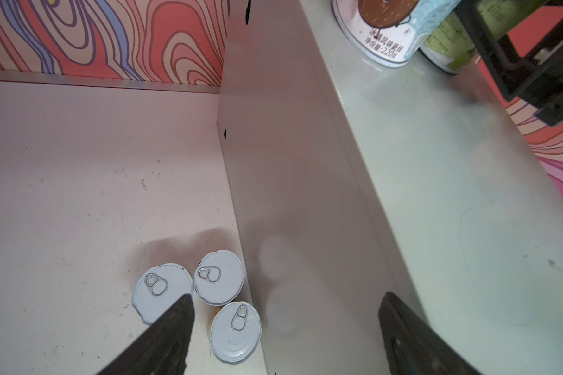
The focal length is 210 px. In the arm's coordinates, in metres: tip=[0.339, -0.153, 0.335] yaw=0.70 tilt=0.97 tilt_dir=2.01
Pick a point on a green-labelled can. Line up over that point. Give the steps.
Green-labelled can: at (449, 49)
Where the gripper would land: (219, 302)
Offset right in the image ≈ 0.129 m
Offset up in the image ≈ 0.176 m
Image right, in the arm's axes = (cos(yaw), sin(yaw)) = (cos(0.70), sin(0.70)) = (0.765, 0.644)
Image up, in the arm's axes = (-sin(yaw), cos(yaw)) = (-0.644, 0.765)
Move = offset right × image right + offset up × image up = 0.129 × (0.765, 0.644) + 0.176 × (-0.644, 0.765) = (-0.015, 0.218) m
Target = tip + move = (0.339, -0.153) + (-0.015, 0.218) = (0.324, 0.065) m
Distance to move = √((-0.015)² + 0.218²) = 0.219 m
Lined up already (within 0.02 m)? 0.219 ≥ 0.02, so no
